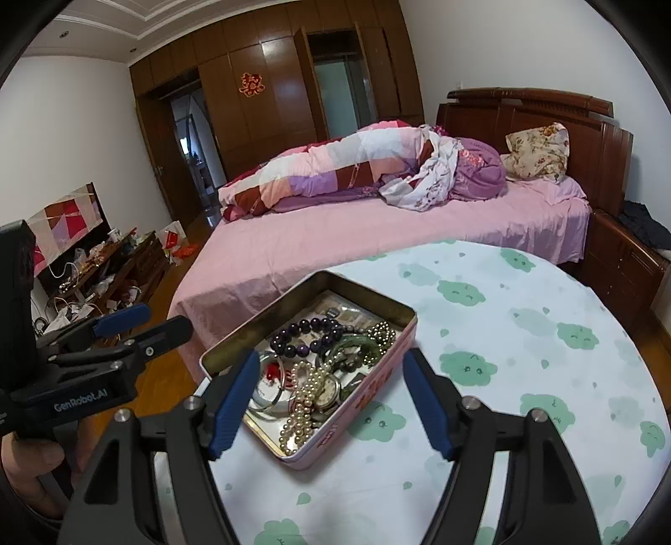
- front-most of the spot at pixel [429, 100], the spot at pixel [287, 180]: The spot at pixel [287, 180]
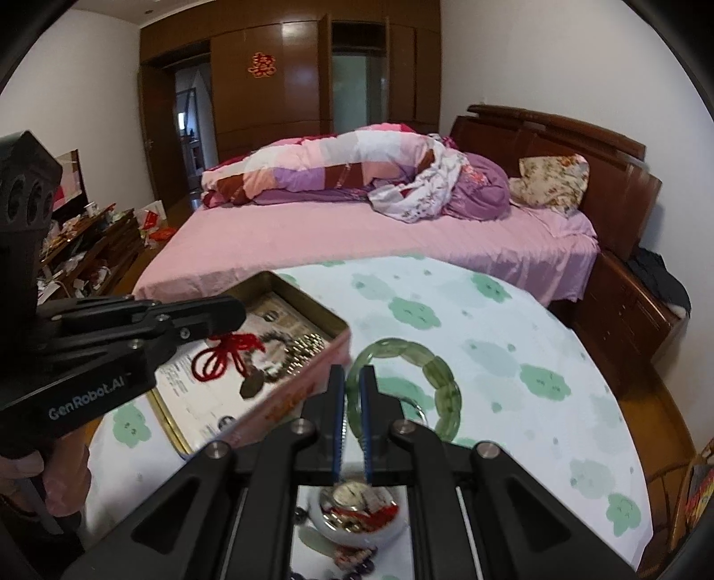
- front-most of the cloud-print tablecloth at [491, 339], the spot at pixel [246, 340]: The spot at pixel [246, 340]
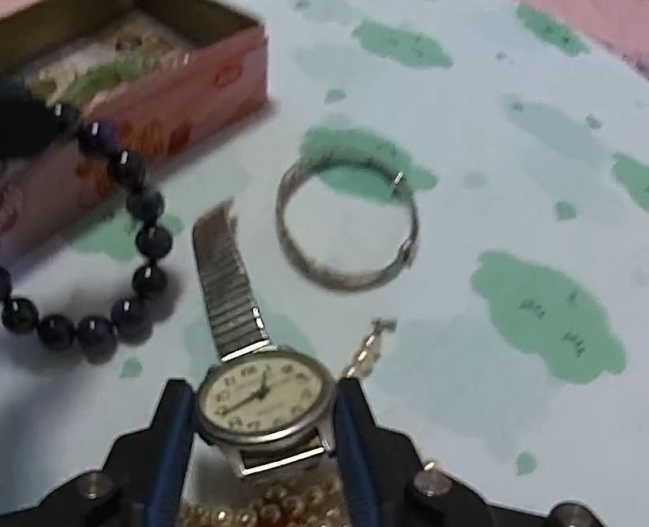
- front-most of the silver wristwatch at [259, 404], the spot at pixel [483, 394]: The silver wristwatch at [259, 404]
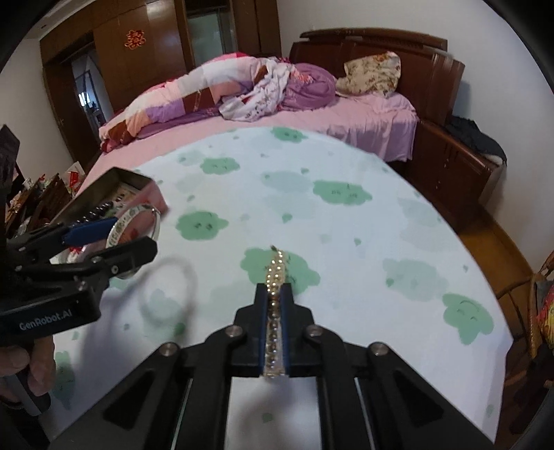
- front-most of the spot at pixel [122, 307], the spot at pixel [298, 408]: The spot at pixel [298, 408]
